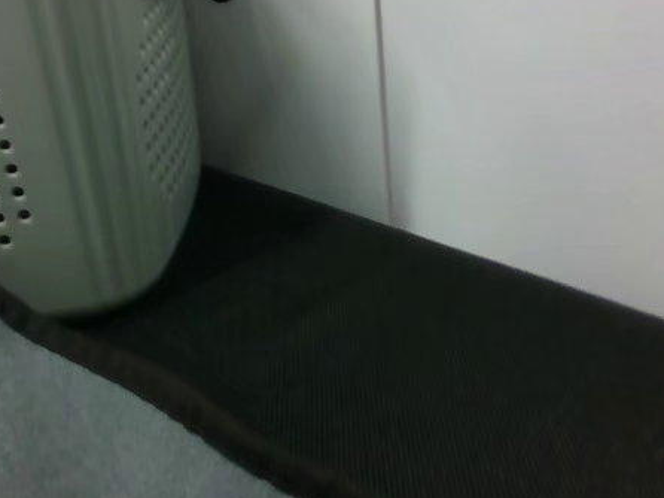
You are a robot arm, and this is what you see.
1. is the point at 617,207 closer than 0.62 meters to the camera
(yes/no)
yes
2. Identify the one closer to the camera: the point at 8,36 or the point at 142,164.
the point at 8,36
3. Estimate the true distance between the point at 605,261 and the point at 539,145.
0.059 meters
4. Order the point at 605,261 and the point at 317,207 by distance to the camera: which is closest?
the point at 605,261
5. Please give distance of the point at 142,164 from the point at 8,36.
0.082 meters
